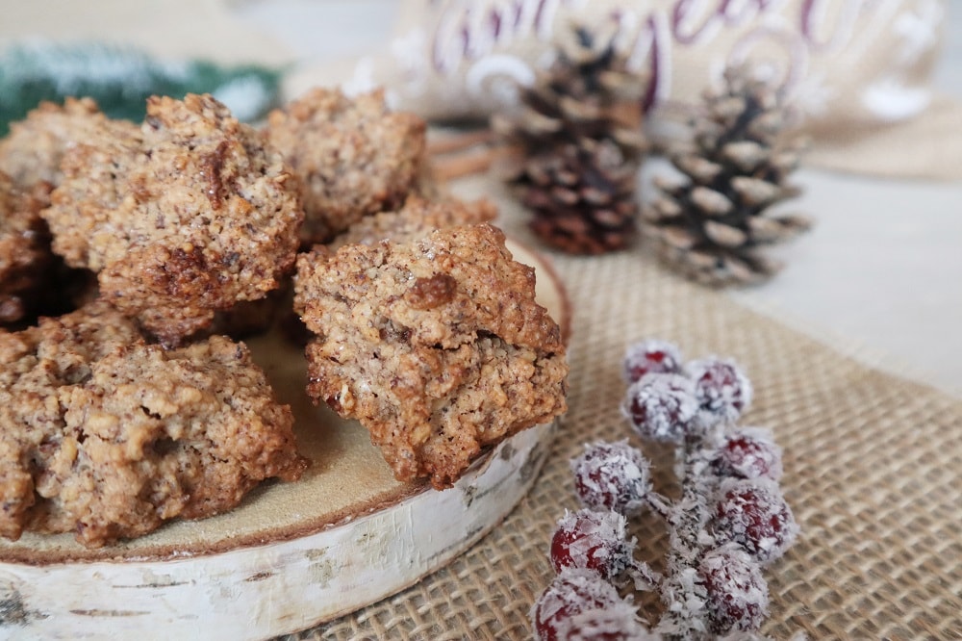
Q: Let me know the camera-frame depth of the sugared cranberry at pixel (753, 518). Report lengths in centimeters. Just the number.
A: 17.6
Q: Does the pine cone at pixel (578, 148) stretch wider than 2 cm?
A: Yes.
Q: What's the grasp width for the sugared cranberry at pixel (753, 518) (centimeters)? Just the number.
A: 1.5
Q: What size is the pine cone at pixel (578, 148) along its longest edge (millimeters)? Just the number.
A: 62
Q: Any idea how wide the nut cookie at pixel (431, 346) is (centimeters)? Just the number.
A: 4.7
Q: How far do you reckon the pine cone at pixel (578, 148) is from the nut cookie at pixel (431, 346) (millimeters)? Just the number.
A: 139
